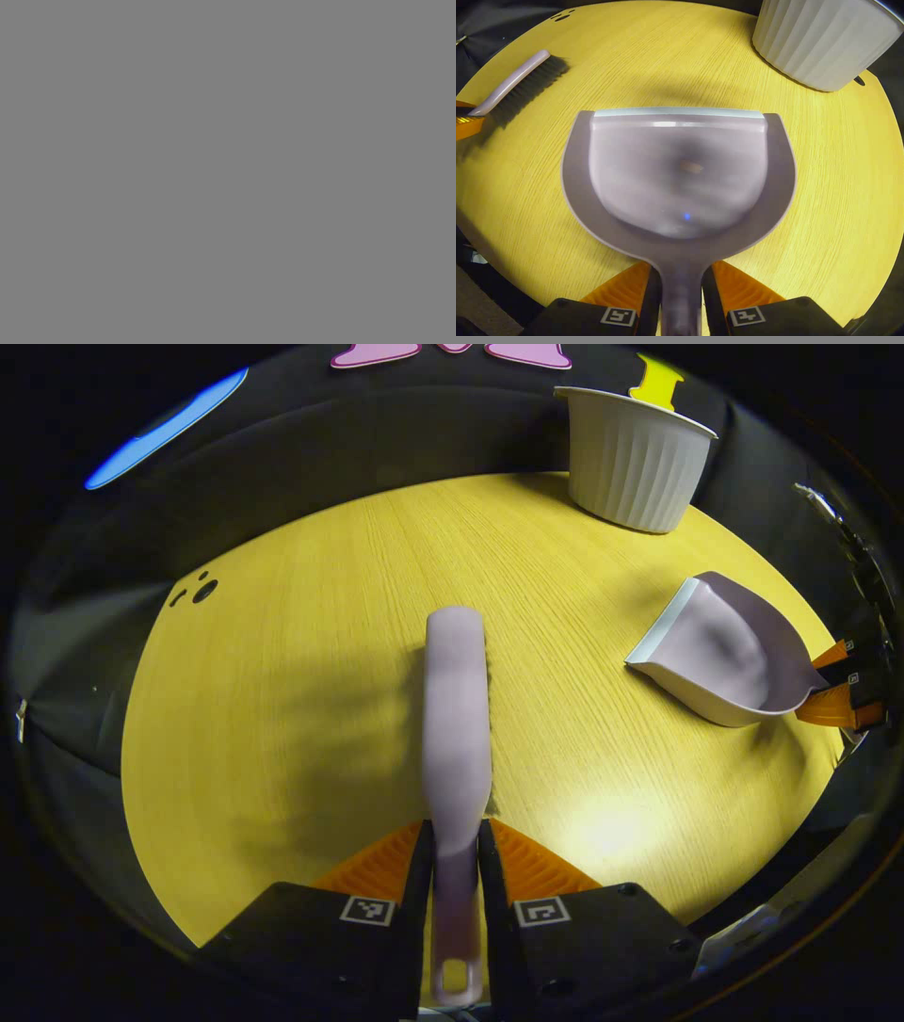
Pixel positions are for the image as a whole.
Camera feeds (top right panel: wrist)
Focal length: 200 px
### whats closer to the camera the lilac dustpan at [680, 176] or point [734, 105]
The closer one is the lilac dustpan at [680, 176].

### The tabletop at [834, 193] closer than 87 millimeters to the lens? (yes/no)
no

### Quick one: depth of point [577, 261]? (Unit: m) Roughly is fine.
I'd estimate 0.16 meters.

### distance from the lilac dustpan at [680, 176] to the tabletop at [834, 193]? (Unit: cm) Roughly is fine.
19 centimeters

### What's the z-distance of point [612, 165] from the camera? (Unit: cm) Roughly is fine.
That's 17 centimeters.

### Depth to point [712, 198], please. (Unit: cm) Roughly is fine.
Around 16 centimeters.

